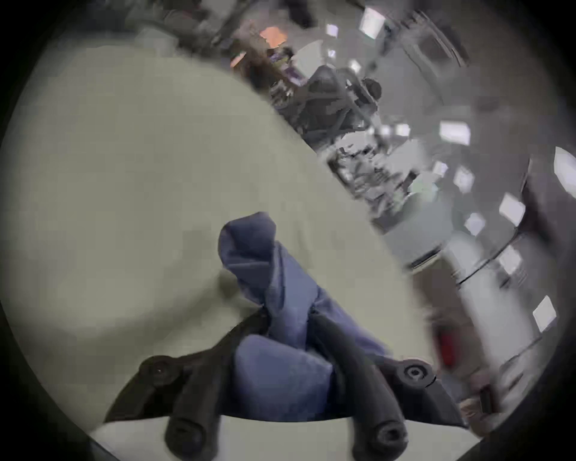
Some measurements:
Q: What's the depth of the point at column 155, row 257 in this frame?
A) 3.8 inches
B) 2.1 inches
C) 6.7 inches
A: A)
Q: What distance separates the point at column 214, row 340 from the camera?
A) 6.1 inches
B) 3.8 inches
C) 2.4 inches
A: B)
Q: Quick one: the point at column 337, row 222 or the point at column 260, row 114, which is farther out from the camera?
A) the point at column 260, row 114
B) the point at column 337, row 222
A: A)
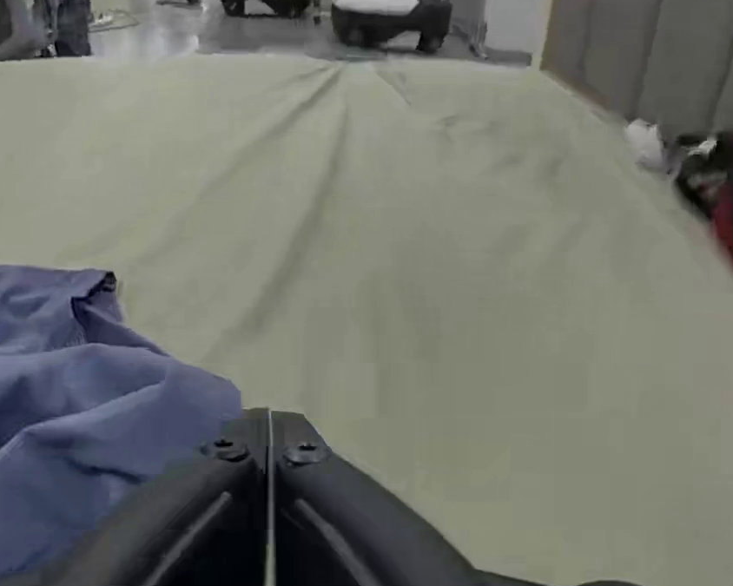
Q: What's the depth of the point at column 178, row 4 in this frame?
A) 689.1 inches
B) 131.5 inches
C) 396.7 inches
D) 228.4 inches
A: B)
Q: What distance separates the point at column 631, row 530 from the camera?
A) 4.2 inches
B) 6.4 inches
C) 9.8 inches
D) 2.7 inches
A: C)
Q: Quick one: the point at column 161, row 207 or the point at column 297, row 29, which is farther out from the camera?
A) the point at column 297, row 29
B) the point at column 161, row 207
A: A)
